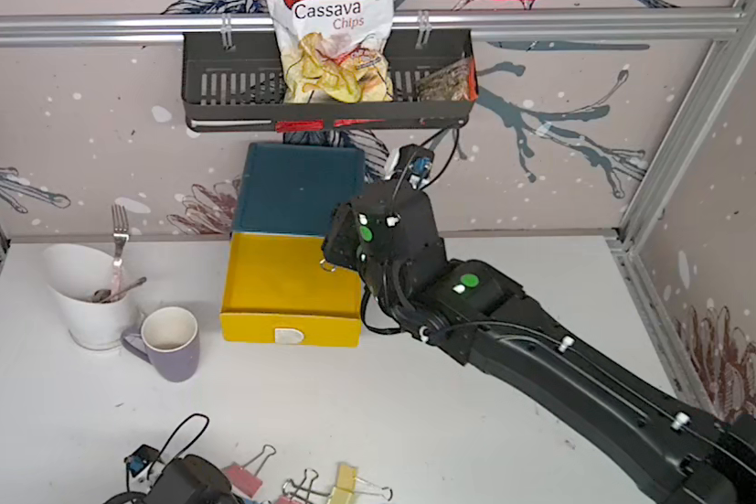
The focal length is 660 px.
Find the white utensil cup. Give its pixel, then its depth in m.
(80, 278), 1.053 m
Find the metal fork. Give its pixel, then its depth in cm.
(120, 218), 104.0 cm
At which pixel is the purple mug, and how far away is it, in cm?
(169, 336), 101.5 cm
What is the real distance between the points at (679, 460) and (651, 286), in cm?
85.9
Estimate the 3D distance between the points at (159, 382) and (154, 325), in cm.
10.4
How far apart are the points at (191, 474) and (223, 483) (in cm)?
4.3
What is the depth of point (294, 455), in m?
0.951
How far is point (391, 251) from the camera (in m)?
0.595
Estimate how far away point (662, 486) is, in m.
0.465
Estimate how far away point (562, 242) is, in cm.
123.8
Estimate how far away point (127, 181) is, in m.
1.189
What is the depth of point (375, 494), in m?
0.914
